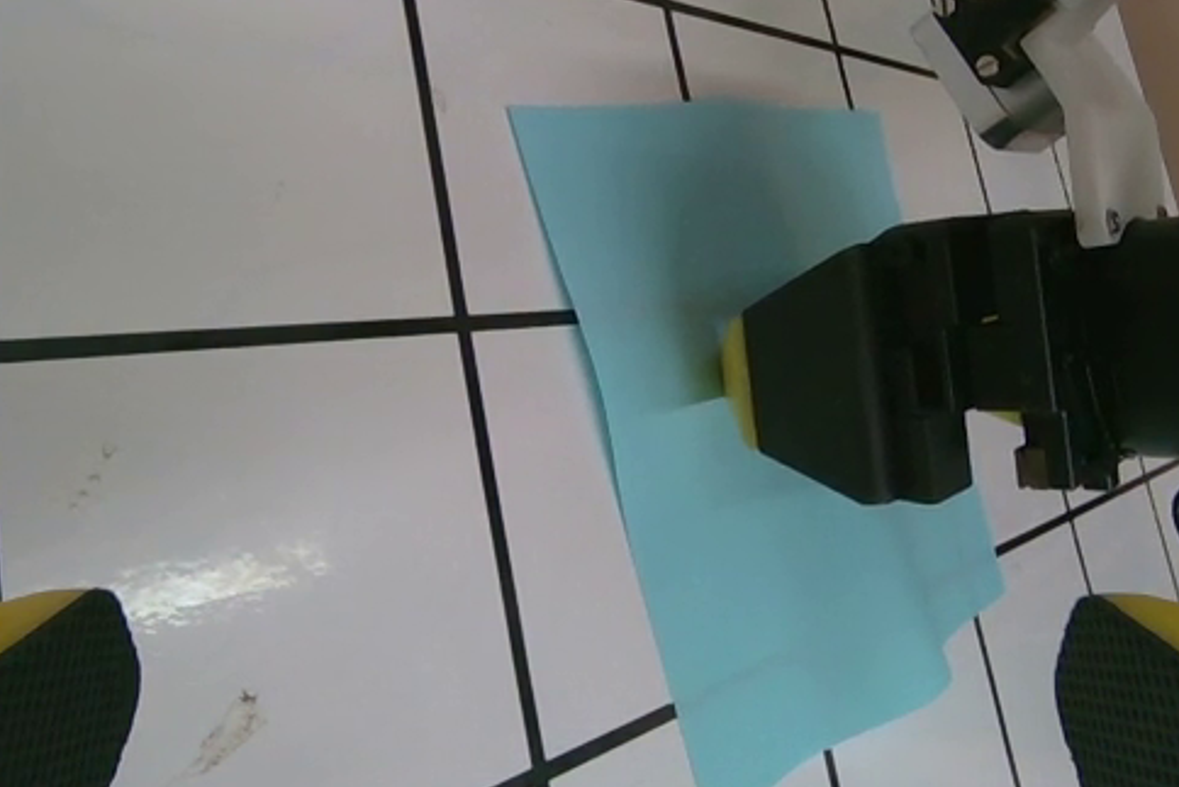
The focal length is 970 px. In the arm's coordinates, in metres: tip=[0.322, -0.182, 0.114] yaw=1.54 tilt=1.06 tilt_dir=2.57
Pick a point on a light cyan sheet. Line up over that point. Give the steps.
Light cyan sheet: at (697, 218)
Spot straight below the gripper: (186, 650)
Gap right in the image ≈ 0.133 m
Gap up in the image ≈ 0.125 m
Image right, in the arm's axes = (cos(yaw), sin(yaw)) = (cos(1.54), sin(1.54)) = (0.031, 1.000)
Image up, in the arm's axes = (-sin(yaw), cos(yaw)) = (-1.000, 0.031)
Move = gap right · image right + gap up · image up = 0.133 · (0.031, 1.000) + 0.125 · (-1.000, 0.031) = (-0.121, 0.137) m
New position = tip + move = (0.322, -0.182) + (-0.121, 0.137) = (0.201, -0.045) m
Length of the move = √((-0.121)² + 0.137²) = 0.183 m
Already lined up (within 0.02 m)? 0.183 ≥ 0.02, so no
